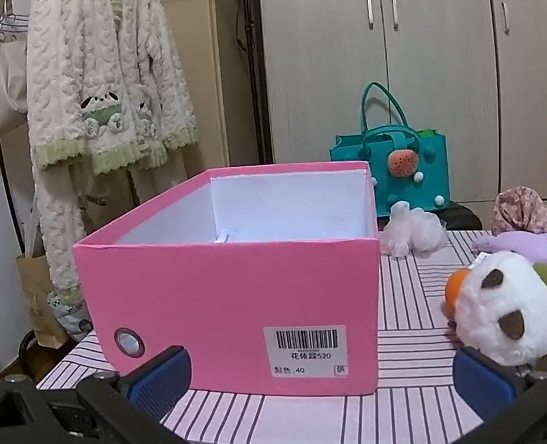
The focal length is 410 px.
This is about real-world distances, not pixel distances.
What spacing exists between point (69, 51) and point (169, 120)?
0.386 meters

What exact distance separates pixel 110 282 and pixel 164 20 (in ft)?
3.496

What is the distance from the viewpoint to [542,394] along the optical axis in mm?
72

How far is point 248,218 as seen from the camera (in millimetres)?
516

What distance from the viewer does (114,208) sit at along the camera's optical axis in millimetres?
1352

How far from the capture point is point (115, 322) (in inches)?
10.29

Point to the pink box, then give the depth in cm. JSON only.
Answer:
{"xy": [237, 311], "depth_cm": 23.6}

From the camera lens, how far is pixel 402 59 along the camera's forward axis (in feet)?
3.478

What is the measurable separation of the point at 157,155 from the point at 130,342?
0.911 meters

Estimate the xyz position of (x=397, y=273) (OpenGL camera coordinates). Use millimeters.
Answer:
(130, -53, -415)

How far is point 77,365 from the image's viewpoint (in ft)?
0.982

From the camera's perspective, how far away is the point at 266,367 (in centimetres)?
24.6

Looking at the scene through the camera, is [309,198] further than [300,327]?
Yes

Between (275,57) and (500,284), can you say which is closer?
(500,284)

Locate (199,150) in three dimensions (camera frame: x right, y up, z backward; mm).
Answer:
(-244, 235, -1313)

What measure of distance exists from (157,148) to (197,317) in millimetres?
946

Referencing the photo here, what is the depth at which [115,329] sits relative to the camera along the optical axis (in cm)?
26.4

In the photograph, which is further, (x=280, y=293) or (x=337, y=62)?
(x=337, y=62)
